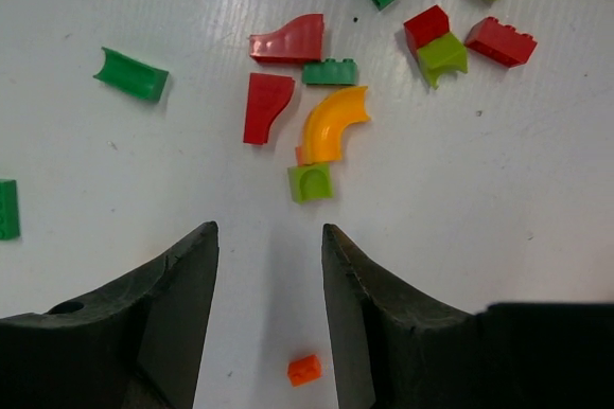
Right or left: which way to slide the gripper toward the tiny orange brick? Tell me briefly.
=> Going by the photo, right.
If I'm looking through this camera, how far away is the tiny orange brick? Roughly is fine. Tell me briefly.
=> About 8 inches.
